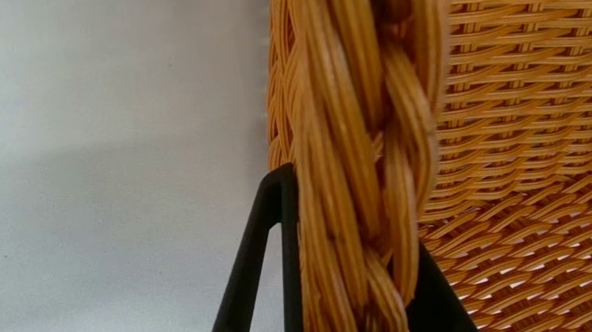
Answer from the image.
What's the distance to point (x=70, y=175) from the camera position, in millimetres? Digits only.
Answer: 154
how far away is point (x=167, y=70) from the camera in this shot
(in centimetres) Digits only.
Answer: 15.2
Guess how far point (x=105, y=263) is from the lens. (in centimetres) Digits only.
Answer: 17.4
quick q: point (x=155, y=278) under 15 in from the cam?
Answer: yes
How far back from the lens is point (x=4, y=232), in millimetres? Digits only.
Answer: 154
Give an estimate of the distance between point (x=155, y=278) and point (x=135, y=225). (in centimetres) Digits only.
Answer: 2.6
